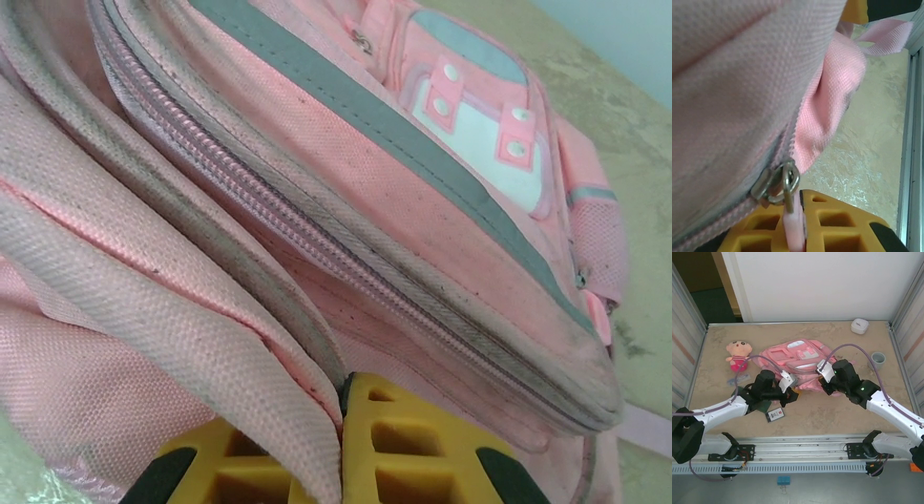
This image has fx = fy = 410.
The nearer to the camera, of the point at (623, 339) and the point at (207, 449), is the point at (207, 449).
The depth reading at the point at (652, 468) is 286 mm.
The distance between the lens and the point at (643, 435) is 294 mm.
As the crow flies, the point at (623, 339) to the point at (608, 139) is 208 mm.
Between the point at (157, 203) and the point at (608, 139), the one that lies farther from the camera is the point at (608, 139).
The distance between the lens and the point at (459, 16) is 447 mm.
